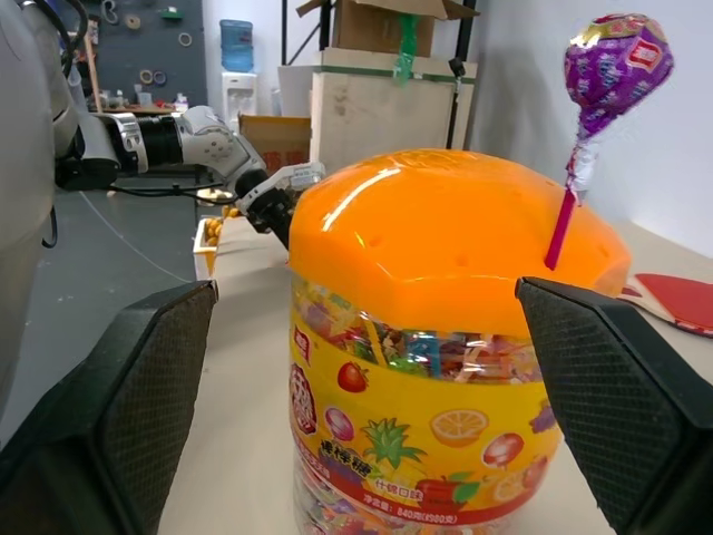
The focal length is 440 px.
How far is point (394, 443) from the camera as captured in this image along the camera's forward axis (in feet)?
0.534

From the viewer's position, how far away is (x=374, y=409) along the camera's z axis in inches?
6.29

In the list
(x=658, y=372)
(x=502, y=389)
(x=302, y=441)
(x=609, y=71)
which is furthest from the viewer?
(x=302, y=441)

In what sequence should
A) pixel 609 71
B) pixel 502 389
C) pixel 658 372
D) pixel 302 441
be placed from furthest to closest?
1. pixel 302 441
2. pixel 502 389
3. pixel 609 71
4. pixel 658 372

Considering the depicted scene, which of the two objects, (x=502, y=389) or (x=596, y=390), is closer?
(x=596, y=390)

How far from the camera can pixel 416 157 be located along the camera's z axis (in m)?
0.192

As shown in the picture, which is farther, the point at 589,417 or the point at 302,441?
the point at 302,441

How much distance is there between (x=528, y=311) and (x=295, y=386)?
12.3cm

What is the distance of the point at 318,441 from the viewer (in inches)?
7.29

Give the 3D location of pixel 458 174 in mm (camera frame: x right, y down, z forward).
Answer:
(43, -36, 172)

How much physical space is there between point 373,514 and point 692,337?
18.51 inches

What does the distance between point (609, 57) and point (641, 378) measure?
0.319 feet

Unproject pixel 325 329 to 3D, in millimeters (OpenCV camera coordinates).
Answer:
(-9, 24, 162)

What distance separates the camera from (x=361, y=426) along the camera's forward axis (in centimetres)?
16.5

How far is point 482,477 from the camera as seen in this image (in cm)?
17.0

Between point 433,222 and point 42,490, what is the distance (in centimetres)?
12.5

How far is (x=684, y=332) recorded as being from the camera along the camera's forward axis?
484 mm

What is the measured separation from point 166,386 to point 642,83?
140 millimetres

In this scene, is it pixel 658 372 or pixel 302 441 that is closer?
pixel 658 372

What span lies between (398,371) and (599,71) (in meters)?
0.109

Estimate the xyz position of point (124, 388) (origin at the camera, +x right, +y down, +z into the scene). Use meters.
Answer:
(-0.031, 0.017, 0.060)

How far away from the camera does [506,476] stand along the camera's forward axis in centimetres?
17.4

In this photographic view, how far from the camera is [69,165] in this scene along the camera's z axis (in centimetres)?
41.1
